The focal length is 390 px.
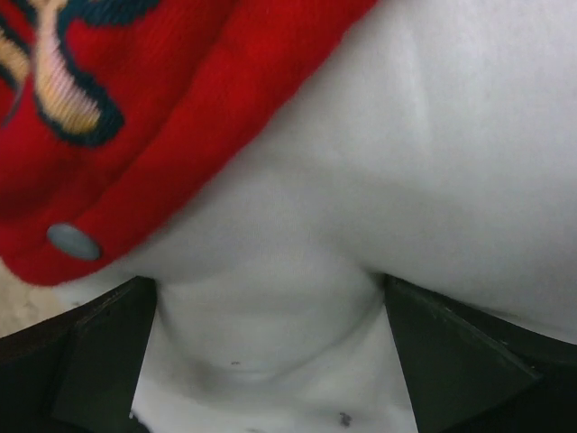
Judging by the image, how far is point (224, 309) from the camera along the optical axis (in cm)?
13.5

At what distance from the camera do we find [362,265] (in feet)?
0.403

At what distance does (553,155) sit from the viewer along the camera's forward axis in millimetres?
93

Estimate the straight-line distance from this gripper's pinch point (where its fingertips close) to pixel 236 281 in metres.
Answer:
0.024

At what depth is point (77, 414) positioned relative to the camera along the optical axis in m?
0.086

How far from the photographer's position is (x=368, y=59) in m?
0.093

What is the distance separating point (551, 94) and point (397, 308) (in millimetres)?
74

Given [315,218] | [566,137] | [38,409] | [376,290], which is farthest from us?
[376,290]

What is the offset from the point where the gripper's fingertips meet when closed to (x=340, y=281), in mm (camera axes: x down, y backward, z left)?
(-7, 22, -24)

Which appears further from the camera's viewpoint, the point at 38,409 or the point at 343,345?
the point at 343,345

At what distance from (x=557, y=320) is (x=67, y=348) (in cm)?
12.8

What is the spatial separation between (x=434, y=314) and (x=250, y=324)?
6.1cm

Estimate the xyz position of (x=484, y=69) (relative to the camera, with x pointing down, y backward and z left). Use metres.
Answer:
(-0.033, -0.089, -0.044)

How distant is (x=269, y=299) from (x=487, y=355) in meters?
0.067

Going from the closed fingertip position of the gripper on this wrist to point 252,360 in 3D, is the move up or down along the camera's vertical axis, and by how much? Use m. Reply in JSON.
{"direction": "down", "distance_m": 0.025}

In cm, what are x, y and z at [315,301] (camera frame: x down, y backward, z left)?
(2.8, -12.9, -0.9)

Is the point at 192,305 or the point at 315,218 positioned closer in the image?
the point at 315,218

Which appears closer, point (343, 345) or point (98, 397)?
point (98, 397)

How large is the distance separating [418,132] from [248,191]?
47 millimetres

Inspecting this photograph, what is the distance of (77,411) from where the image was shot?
0.085 m

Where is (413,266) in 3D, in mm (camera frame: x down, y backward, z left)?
(15, -116, -37)

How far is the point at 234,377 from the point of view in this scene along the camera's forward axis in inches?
5.95

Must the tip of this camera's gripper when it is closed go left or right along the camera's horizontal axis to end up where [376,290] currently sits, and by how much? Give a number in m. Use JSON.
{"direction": "right", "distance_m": 0.037}

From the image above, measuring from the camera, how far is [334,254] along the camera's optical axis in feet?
0.396

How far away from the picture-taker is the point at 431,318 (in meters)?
0.107

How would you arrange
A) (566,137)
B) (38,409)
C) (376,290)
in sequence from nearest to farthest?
(38,409) < (566,137) < (376,290)
